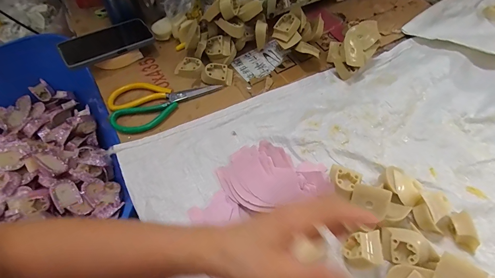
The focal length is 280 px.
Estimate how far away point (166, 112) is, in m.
0.490
